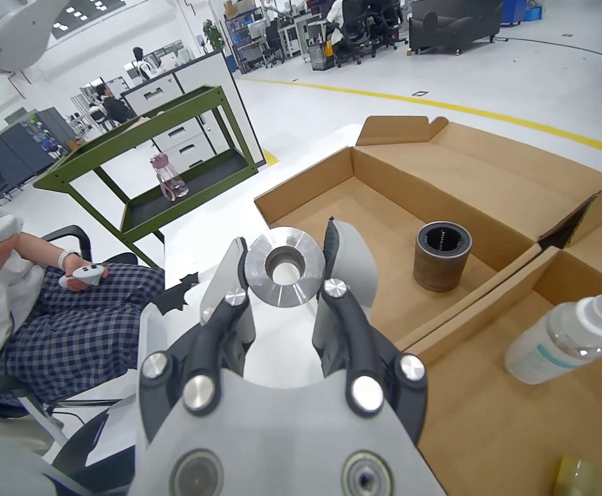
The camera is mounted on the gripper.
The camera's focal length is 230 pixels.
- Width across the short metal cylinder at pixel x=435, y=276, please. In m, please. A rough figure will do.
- Around 0.05m.
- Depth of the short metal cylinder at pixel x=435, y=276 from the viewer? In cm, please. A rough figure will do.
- Around 24cm.
